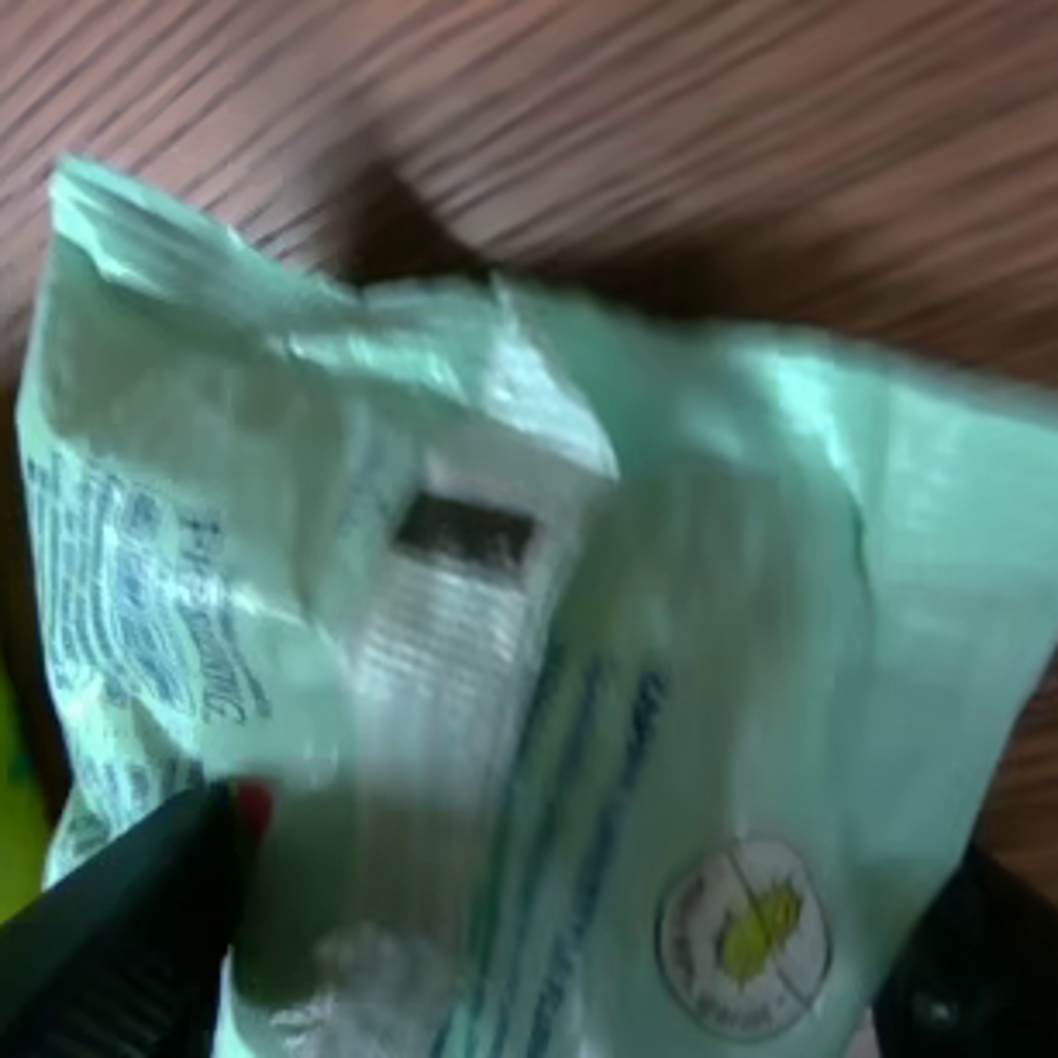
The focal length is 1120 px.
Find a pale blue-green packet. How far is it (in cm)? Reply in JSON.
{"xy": [546, 573], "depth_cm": 7.9}
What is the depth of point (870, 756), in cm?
8.2
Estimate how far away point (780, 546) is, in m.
0.082
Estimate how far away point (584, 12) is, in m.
0.090
